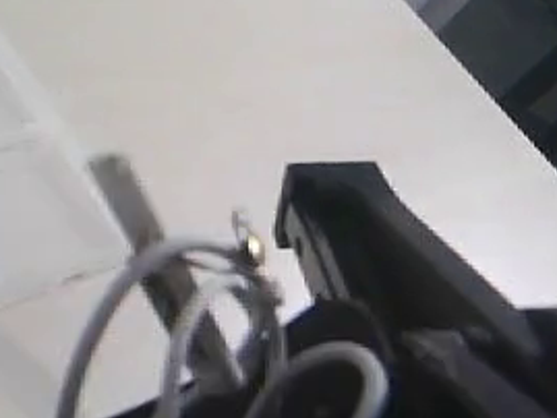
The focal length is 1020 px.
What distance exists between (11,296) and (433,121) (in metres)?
0.497

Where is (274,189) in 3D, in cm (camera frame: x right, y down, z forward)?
(-0.3, -1.3, 69.7)

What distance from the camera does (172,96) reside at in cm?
69.6

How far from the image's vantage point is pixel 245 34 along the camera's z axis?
812 mm

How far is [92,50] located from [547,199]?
17.61 inches

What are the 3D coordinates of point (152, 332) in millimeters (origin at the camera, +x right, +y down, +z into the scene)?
(-67, 66, 546)

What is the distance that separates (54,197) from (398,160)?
34.1 centimetres

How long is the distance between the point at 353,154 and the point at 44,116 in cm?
27.1

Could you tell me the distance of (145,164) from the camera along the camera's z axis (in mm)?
631

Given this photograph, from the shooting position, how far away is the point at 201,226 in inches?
24.66

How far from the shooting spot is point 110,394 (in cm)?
50.3

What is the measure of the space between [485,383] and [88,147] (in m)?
0.520

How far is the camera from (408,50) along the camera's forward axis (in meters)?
0.971

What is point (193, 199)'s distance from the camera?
0.638 meters

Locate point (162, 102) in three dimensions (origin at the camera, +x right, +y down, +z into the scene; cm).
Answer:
(-7.8, -7.2, 68.4)

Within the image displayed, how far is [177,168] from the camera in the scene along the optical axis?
25.51 inches

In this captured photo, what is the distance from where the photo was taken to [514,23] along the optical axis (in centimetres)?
344.5
